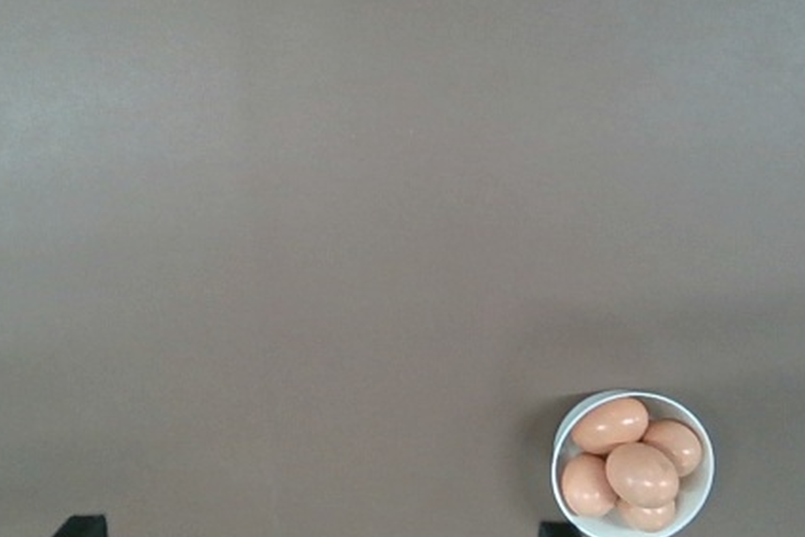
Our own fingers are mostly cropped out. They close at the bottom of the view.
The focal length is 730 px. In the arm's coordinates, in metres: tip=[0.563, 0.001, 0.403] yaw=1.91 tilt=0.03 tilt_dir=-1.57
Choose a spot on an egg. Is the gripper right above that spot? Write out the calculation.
Egg: pixel (618, 422)
Spot straight below the gripper: (373, 292)
Offset right in the picture ≈ 0.180 m
Offset up in the picture ≈ -0.093 m
Picture right, in the arm's axes = (cos(yaw), sin(yaw)) = (cos(1.91), sin(1.91)) = (-0.333, 0.943)
Picture up, in the arm's axes = (-sin(yaw), cos(yaw)) = (-0.943, -0.333)
Move = offset right · picture right + offset up · picture up = 0.180 · (-0.333, 0.943) + (-0.093) · (-0.943, -0.333) = (0.028, 0.201) m
New position = tip + move = (0.563, 0.001) + (0.028, 0.201) = (0.591, 0.202) m
Distance to move = √(0.028² + 0.201²) = 0.203 m
Lined up (within 0.02 m)? 0.203 ≥ 0.02, so no
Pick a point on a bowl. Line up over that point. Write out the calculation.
Bowl: pixel (609, 530)
Spot straight below the gripper: (373, 292)
Offset right in the picture ≈ 0.174 m
Offset up in the picture ≈ -0.174 m
Picture right, in the arm's axes = (cos(yaw), sin(yaw)) = (cos(1.91), sin(1.91)) = (-0.333, 0.943)
Picture up, in the arm's axes = (-sin(yaw), cos(yaw)) = (-0.943, -0.333)
Move = offset right · picture right + offset up · picture up = 0.174 · (-0.333, 0.943) + (-0.174) · (-0.943, -0.333) = (0.106, 0.222) m
New position = tip + move = (0.563, 0.001) + (0.106, 0.222) = (0.669, 0.223) m
Distance to move = √(0.106² + 0.222²) = 0.246 m
Lined up before the move (within 0.02 m)? 0.246 ≥ 0.02, so no
